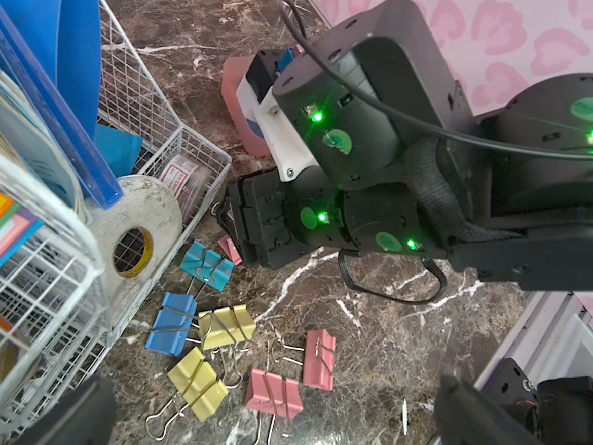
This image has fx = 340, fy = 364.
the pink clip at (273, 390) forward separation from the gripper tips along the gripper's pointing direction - 15 centimetres
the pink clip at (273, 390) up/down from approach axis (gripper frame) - down 21 centimetres
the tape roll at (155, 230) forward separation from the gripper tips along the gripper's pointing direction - 20 centimetres
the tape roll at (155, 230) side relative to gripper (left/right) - left
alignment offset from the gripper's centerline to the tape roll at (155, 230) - left 11 centimetres / down 7 centimetres
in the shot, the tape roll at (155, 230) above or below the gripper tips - above
